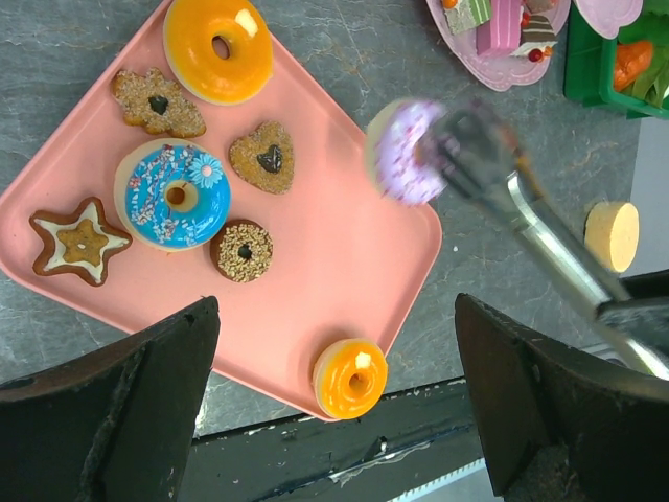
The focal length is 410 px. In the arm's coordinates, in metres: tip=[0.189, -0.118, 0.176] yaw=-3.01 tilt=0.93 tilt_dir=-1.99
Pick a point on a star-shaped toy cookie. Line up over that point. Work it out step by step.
Star-shaped toy cookie: pixel (79, 240)
Going straight down, the gripper lands at: (198, 258)
Offset right in the image ~ -0.070 m
Offset up in the image ~ 0.017 m
Image right, in the arm's axes = (cos(yaw), sin(yaw)) = (cos(-3.01), sin(-3.01)) = (-0.991, -0.131)
Image up, in the arm's axes = (-sin(yaw), cos(yaw)) = (0.131, -0.991)
Move = offset right * image right + offset up * image up = -0.070 * (-0.991, -0.131) + 0.017 * (0.131, -0.991) = (0.072, -0.008) m
Target = tip + move = (0.189, -0.118) + (0.072, -0.008) = (0.261, -0.126) m
Distance to move = sqrt(0.072**2 + (-0.008)**2) = 0.072 m
Lined up before the move (within 0.02 m)? 0.072 >= 0.02, so no
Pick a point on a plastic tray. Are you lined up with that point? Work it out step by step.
Plastic tray: pixel (356, 251)
Going straight down, the gripper lands at: (198, 258)
Offset right in the image ~ 0.140 m
Offset up in the image ~ -0.005 m
Image right, in the arm's axes = (cos(yaw), sin(yaw)) = (cos(-3.01), sin(-3.01)) = (-0.991, -0.131)
Image up, in the arm's axes = (-sin(yaw), cos(yaw)) = (0.131, -0.991)
Move = offset right * image right + offset up * image up = 0.140 * (-0.991, -0.131) + (-0.005) * (0.131, -0.991) = (-0.139, -0.013) m
Target = tip + move = (0.189, -0.118) + (-0.139, -0.013) = (0.050, -0.131) m
Distance to move = sqrt((-0.139)**2 + (-0.013)**2) = 0.140 m
Lined up (within 0.02 m)? 0.140 >= 0.02, so no
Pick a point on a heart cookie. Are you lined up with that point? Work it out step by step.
Heart cookie: pixel (261, 156)
Going straight down, the gripper lands at: (198, 258)
Offset right in the image ~ 0.045 m
Offset up in the image ~ 0.071 m
Image right, in the arm's axes = (cos(yaw), sin(yaw)) = (cos(-3.01), sin(-3.01)) = (-0.991, -0.131)
Image up, in the arm's axes = (-sin(yaw), cos(yaw)) = (0.131, -0.991)
Move = offset right * image right + offset up * image up = 0.045 * (-0.991, -0.131) + 0.071 * (0.131, -0.991) = (-0.035, -0.076) m
Target = tip + move = (0.189, -0.118) + (-0.035, -0.076) = (0.154, -0.194) m
Distance to move = sqrt((-0.035)**2 + (-0.076)**2) = 0.084 m
Lined up (within 0.02 m)? 0.084 >= 0.02, so no
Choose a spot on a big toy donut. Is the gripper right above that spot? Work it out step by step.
Big toy donut: pixel (195, 23)
Going straight down, the gripper lands at: (198, 258)
Offset right in the image ~ -0.005 m
Offset up in the image ~ 0.142 m
Image right, in the arm's axes = (cos(yaw), sin(yaw)) = (cos(-3.01), sin(-3.01)) = (-0.991, -0.131)
Image up, in the arm's axes = (-sin(yaw), cos(yaw)) = (0.131, -0.991)
Move = offset right * image right + offset up * image up = -0.005 * (-0.991, -0.131) + 0.142 * (0.131, -0.991) = (0.024, -0.140) m
Target = tip + move = (0.189, -0.118) + (0.024, -0.140) = (0.213, -0.258) m
Distance to move = sqrt(0.024**2 + (-0.140)**2) = 0.142 m
Lined up (within 0.02 m)? 0.142 >= 0.02, so no
